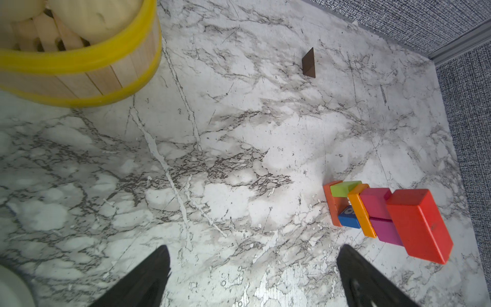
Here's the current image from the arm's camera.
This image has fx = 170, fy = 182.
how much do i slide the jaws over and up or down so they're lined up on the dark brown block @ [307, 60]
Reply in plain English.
0.096 m to the right and 0.095 m up in the tool frame.

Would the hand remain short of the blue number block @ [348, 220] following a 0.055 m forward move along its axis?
Yep.

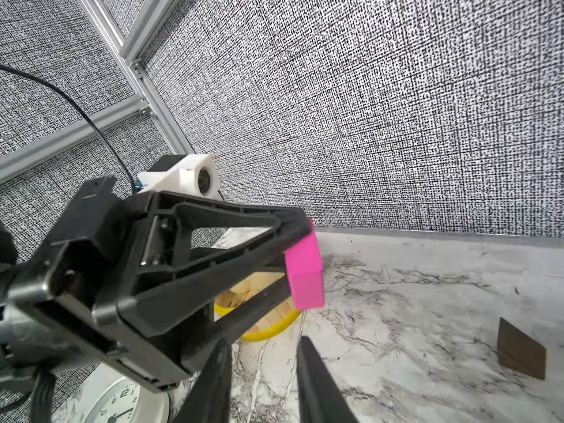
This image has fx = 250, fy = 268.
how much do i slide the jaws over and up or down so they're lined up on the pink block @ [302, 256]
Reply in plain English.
0.018 m to the right and 0.022 m up in the tool frame.

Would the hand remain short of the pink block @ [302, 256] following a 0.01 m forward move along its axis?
Yep.

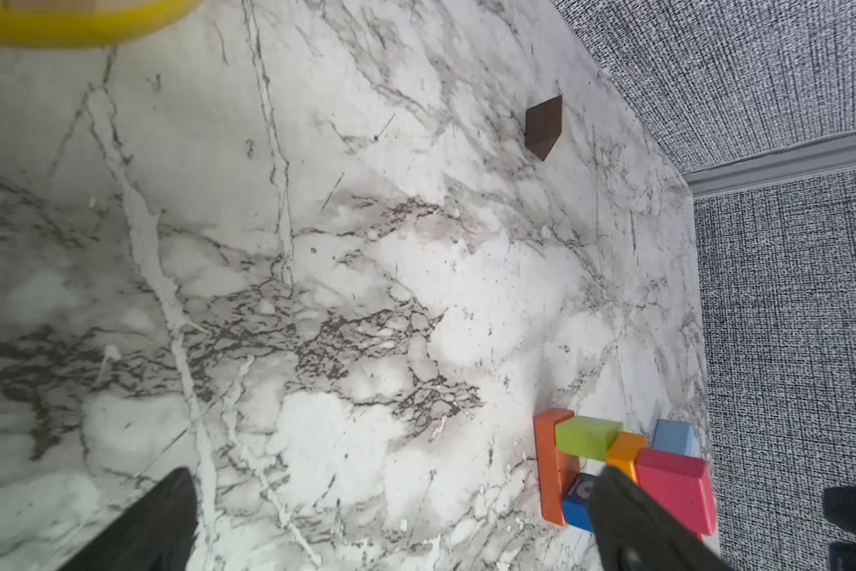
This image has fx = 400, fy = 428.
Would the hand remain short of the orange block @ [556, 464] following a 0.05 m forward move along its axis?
Yep.

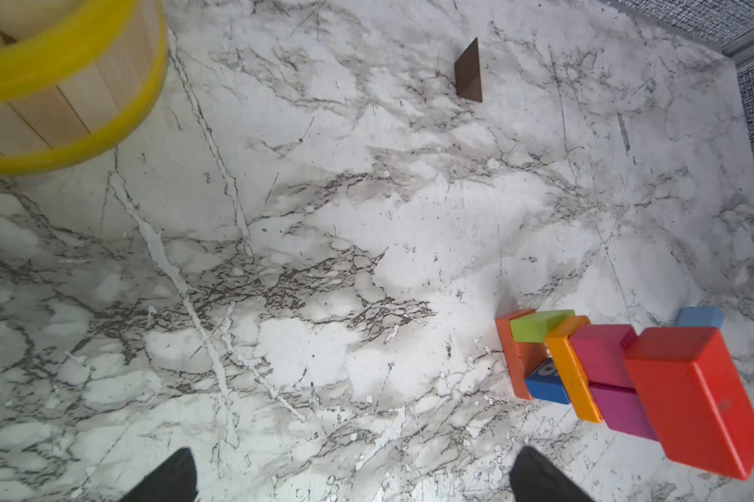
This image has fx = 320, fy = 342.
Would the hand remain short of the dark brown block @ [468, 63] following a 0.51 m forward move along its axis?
Nope.

